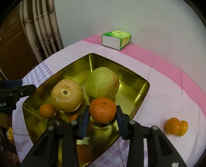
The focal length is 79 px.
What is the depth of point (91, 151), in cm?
10.7
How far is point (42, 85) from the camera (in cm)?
14.2
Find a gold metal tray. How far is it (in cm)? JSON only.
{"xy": [133, 75], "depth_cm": 15.8}
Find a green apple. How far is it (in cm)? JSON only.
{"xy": [102, 84], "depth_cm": 12.8}
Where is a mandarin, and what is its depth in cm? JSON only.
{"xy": [103, 111], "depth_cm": 9.3}
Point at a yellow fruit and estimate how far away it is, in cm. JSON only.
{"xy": [67, 95], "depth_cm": 13.2}
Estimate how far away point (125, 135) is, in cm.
6.2
